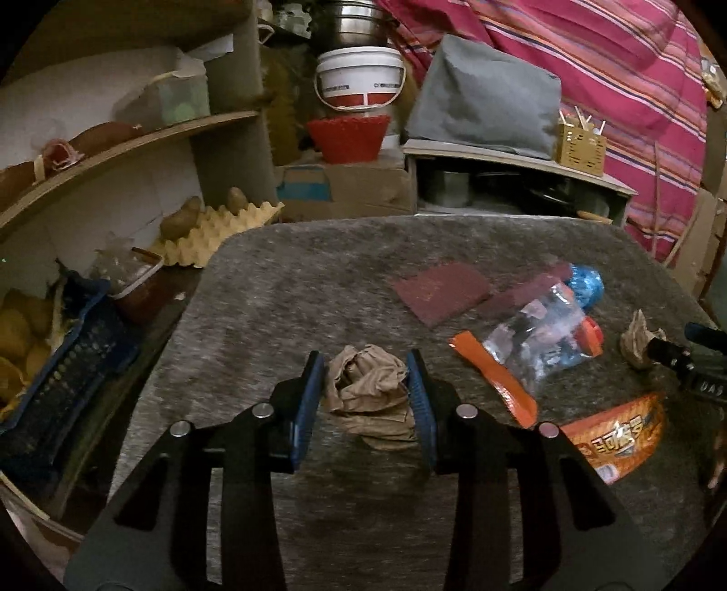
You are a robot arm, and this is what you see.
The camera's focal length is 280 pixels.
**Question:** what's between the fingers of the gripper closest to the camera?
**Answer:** a crumpled piece of brown paper is between its two fingers.

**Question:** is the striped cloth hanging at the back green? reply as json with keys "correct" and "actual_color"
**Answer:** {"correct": false, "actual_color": "pink"}

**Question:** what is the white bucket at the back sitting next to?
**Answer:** it's next to a grey cloth-like thing that's on a low shelf.

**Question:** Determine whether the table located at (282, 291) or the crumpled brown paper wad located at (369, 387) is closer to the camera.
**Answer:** The crumpled brown paper wad.

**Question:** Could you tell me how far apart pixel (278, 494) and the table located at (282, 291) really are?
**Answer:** Approximately 19.6 cm.

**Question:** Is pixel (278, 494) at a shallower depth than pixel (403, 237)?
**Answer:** Yes.

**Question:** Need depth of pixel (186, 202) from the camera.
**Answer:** Approximately 63.2 cm.

